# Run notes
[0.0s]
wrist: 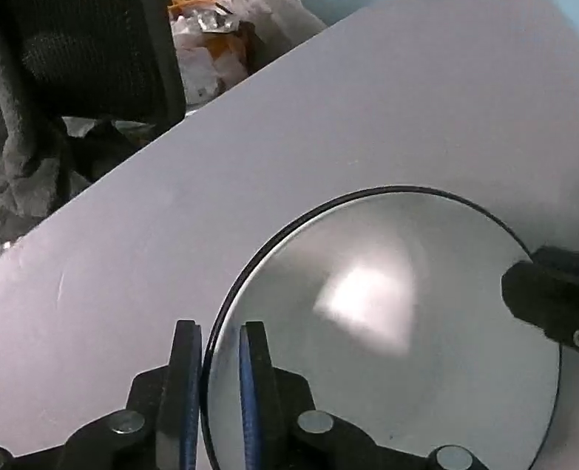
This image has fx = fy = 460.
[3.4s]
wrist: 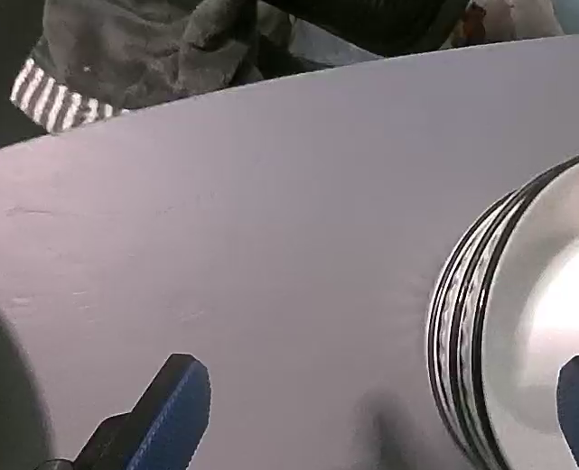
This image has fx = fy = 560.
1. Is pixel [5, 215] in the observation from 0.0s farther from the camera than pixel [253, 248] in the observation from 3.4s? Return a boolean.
True
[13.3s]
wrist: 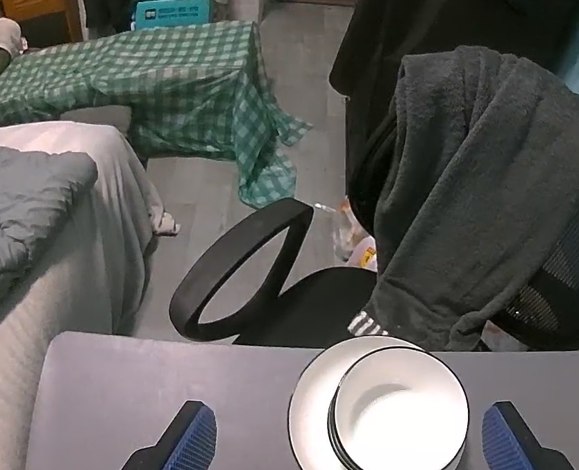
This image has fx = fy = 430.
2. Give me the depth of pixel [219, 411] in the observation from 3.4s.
21.3 cm.
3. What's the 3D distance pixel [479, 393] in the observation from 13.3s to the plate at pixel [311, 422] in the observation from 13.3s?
20.8 cm.
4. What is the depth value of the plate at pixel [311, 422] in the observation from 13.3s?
35.2 cm.
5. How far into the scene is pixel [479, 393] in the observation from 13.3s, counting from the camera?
42.0 cm.
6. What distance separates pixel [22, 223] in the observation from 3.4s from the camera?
22.0 cm.
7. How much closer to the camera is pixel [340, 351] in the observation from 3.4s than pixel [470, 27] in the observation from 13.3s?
62.9 cm.
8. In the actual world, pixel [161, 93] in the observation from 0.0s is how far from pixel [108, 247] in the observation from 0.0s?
9.7 cm.
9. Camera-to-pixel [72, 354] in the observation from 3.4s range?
21.4 cm.
